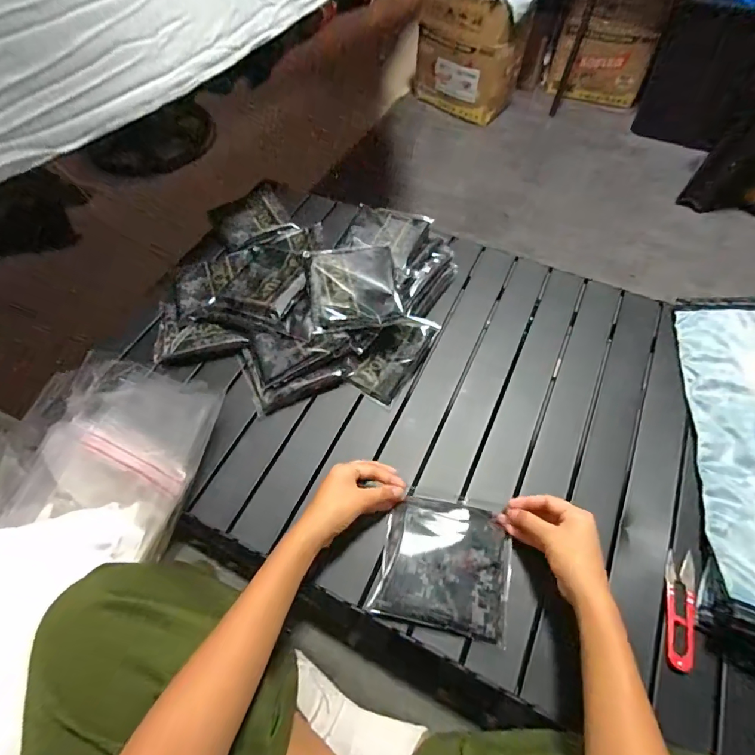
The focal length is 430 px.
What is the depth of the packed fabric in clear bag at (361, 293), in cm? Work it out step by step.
Endpoints: (308, 296), (399, 296)
True size ~ 12.9 cm
Size in the image = 399 - 308 = 91 px
Distance from the camera = focal length * true size / size in the image = 430 * 12.9 / 91 = 61.0 cm
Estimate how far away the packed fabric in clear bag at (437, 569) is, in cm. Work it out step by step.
Endpoints: (382, 550), (509, 581)
True size ~ 14.5 cm
Size in the image = sqrt((509 - 382)**2 + (581 - 550)**2) = 131 px
Distance from the camera = focal length * true size / size in the image = 430 * 14.5 / 131 = 47.6 cm
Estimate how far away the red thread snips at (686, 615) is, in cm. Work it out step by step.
Endpoints: (687, 551), (689, 673)
True size ~ 13.0 cm
Size in the image = sqrt((689 - 687)**2 + (673 - 551)**2) = 122 px
Distance from the camera = focal length * true size / size in the image = 430 * 13.0 / 122 = 45.8 cm
